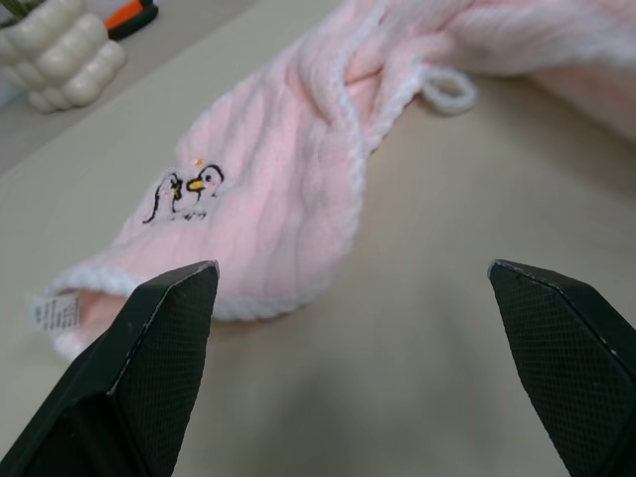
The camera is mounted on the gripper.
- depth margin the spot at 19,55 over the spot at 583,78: 0.198 metres
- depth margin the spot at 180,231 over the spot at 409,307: 0.051 metres
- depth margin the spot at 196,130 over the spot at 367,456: 0.120 metres
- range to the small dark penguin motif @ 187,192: 0.216 metres
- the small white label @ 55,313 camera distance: 0.189 metres
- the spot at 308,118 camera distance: 0.204 metres
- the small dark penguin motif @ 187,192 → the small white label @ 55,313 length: 0.087 metres
